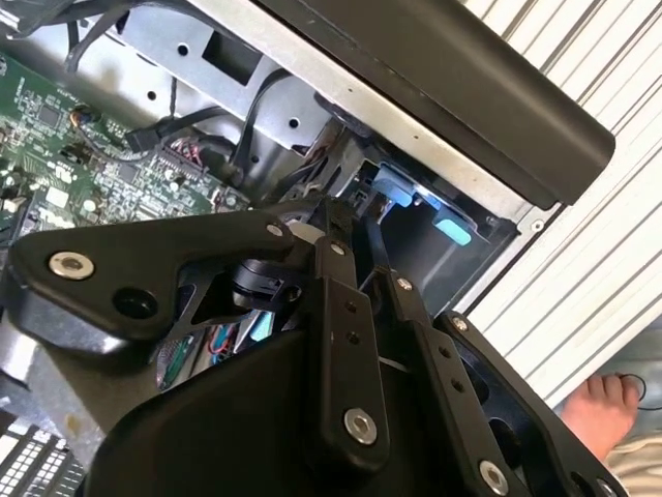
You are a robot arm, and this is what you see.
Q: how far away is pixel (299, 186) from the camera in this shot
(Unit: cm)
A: Looks like 21.2 centimeters.
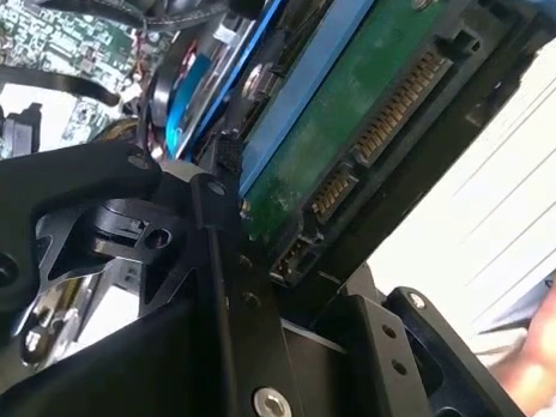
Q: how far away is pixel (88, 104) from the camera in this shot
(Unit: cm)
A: Looks like 31.4 centimeters.
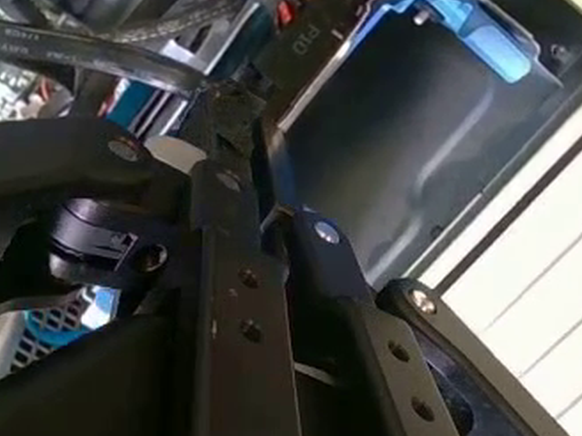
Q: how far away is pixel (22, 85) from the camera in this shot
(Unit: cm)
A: Looks like 28.6 centimeters.
